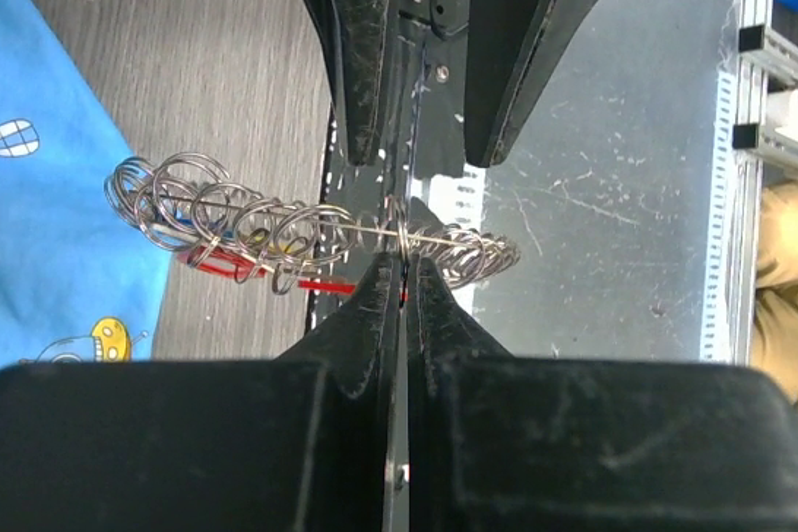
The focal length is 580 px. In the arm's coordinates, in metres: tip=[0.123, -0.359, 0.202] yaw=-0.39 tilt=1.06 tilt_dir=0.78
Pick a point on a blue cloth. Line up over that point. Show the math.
Blue cloth: at (28, 168)
Spot straight below the gripper: (198, 243)
Error right in the picture ≈ -0.078 m
Error up in the picture ≈ 0.033 m
Picture right, in the arm's axes = (cos(yaw), sin(yaw)) = (cos(-0.39), sin(-0.39)) = (0.925, -0.380)
Picture up, in the arm's axes = (-sin(yaw), cos(yaw)) = (0.380, 0.925)
Move = error right · picture right + error up · picture up = -0.078 · (0.925, -0.380) + 0.033 · (0.380, 0.925) = (-0.060, 0.060) m
New position = tip + move = (0.123, -0.359) + (-0.060, 0.060) = (0.063, -0.299) m
Length of the move = √((-0.060)² + 0.060²) = 0.085 m
Already lined up (within 0.02 m)? 0.085 ≥ 0.02, so no
